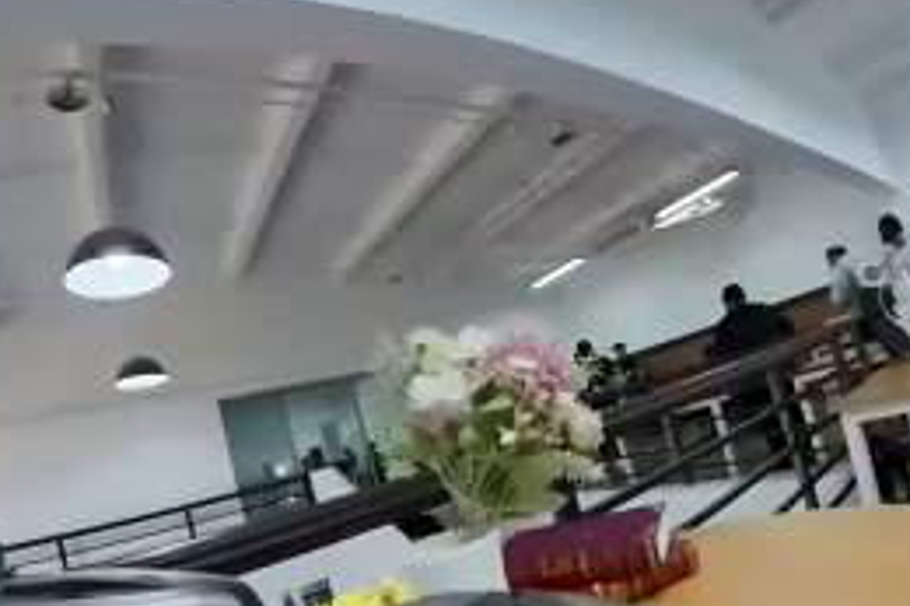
> Find any flowers and give the pixel. Not visible? Then just say "can't see it".
(488,401)
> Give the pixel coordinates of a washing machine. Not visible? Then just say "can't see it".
can't see it
